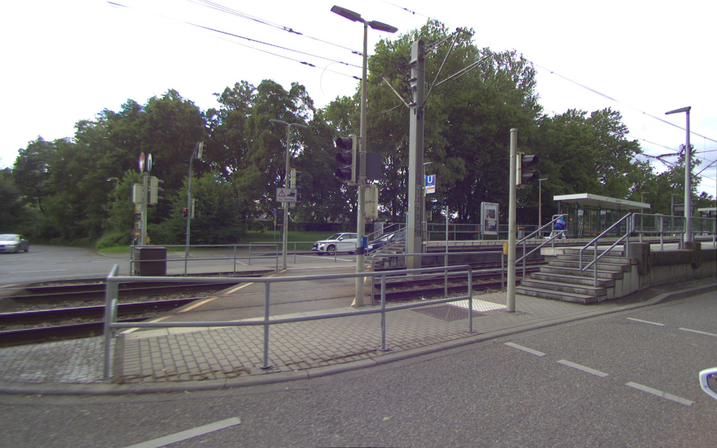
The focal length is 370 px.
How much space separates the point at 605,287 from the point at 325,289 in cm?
605

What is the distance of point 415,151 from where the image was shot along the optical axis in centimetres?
1229

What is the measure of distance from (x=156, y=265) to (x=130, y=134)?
120 ft

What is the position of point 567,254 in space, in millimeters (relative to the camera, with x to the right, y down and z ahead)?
(5332, 700, 9485)

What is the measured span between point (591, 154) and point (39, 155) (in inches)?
2848

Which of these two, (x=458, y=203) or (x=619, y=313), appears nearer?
(x=619, y=313)

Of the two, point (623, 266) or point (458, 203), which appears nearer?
point (623, 266)

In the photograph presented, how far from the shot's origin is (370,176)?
7.03 meters

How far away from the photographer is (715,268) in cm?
1200

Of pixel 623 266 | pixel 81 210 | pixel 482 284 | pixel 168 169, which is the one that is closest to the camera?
pixel 623 266

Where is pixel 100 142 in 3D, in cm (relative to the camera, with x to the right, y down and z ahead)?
(-2730, -843, 3851)

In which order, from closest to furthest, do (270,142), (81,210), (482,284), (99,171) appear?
(482,284)
(270,142)
(99,171)
(81,210)

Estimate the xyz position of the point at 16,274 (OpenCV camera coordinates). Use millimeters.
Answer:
(-10671, 1409, 11384)

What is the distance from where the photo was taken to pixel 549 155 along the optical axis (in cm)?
4736

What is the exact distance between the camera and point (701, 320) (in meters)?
6.04

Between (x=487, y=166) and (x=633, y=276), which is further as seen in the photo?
(x=487, y=166)

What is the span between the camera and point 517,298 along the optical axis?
7.64 meters

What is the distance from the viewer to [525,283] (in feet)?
28.8

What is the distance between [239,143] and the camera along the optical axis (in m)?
41.0

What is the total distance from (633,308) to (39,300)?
12.0 meters

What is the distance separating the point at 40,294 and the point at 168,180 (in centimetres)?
3440

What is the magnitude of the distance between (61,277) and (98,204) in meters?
33.5

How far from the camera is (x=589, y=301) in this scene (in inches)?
292
